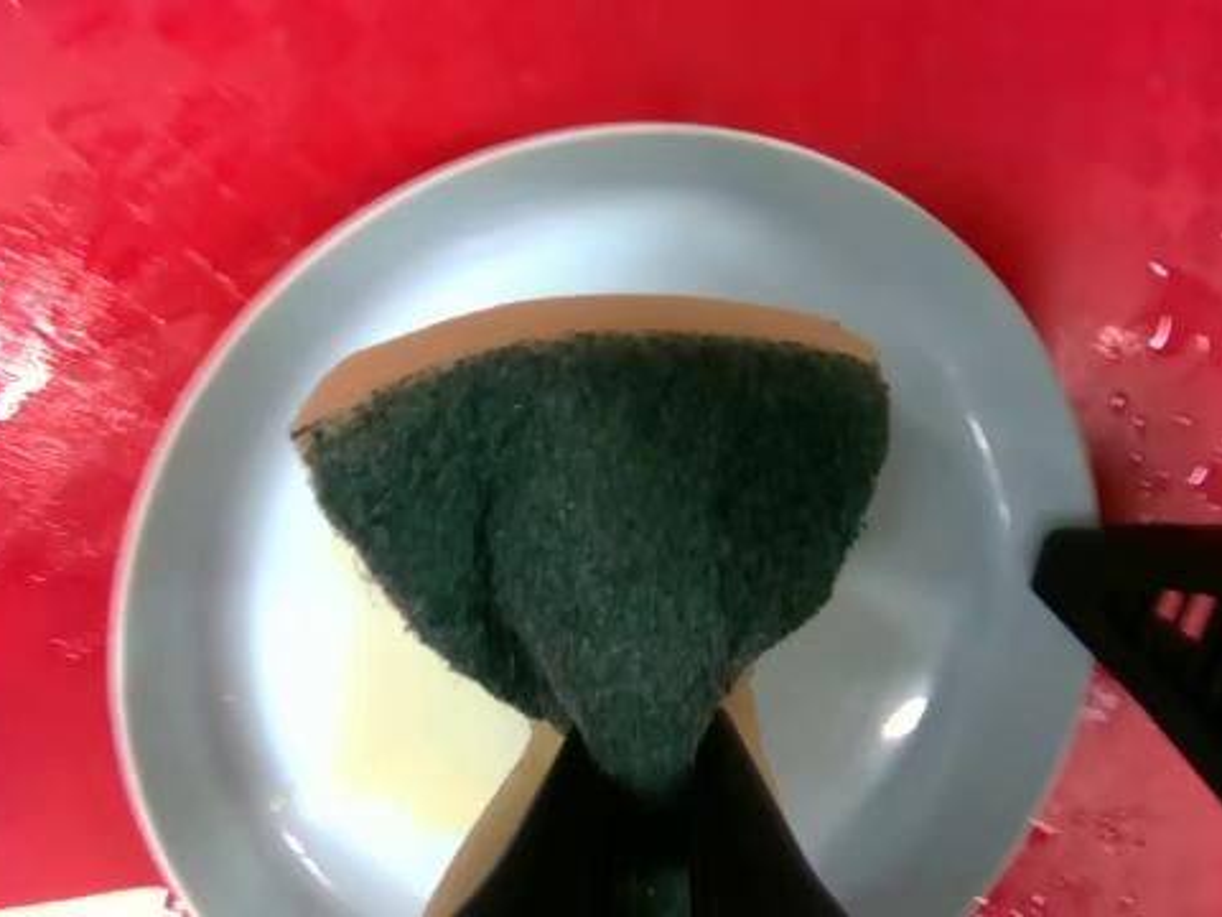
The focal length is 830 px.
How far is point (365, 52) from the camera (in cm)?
14.3
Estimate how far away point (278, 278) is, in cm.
14.5
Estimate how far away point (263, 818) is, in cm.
15.3
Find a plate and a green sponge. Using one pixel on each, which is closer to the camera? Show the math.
Plate: at (314, 750), depth ≈ 15.7 cm
Green sponge: at (591, 487), depth ≈ 7.5 cm
Depths: 7.5 < 15.7
Answer: green sponge
